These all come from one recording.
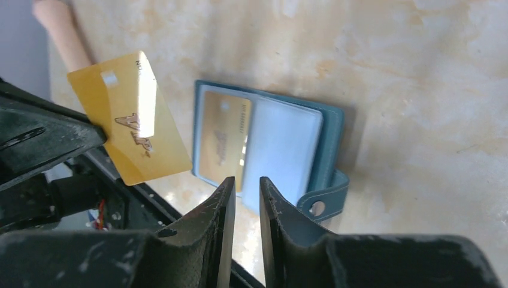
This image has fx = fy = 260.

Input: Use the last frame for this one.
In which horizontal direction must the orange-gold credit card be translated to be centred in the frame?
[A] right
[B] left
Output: [A] right
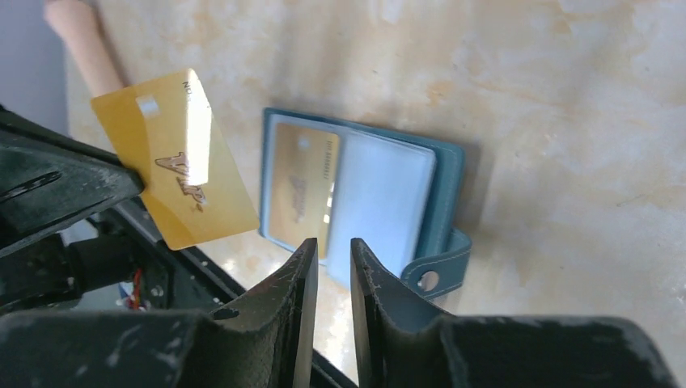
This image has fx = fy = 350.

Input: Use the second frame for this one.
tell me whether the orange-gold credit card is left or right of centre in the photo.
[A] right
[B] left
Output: [B] left
